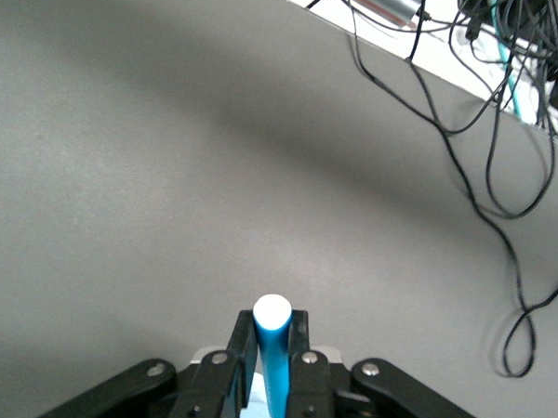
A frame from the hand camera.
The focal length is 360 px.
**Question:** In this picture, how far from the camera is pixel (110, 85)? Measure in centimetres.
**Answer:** It's about 37.1 centimetres away.

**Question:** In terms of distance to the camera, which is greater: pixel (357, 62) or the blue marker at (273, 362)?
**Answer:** I'd go with pixel (357, 62).

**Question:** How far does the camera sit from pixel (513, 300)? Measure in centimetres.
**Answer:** Roughly 39.4 centimetres from the viewpoint.

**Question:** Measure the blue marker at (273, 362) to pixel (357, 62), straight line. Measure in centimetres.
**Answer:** That's roughly 38.6 centimetres.

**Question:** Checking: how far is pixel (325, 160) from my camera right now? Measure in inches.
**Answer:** Approximately 15.6 inches.

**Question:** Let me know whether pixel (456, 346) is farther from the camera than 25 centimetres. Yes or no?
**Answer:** Yes

